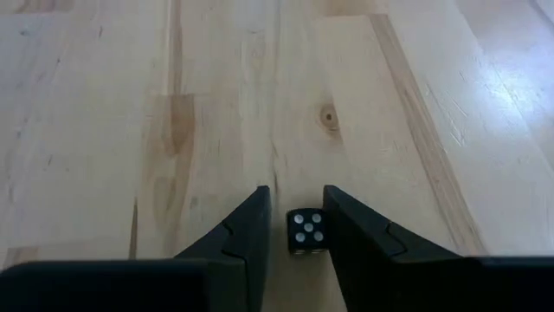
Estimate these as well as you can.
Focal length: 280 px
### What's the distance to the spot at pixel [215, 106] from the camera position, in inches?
around 5.1 in

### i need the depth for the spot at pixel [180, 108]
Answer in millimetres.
around 129 mm

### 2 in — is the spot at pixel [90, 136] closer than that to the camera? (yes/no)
no

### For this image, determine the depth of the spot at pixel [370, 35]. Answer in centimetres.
around 15.1 cm

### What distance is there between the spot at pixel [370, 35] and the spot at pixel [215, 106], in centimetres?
around 9.2 cm

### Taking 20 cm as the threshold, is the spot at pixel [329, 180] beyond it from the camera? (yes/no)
no

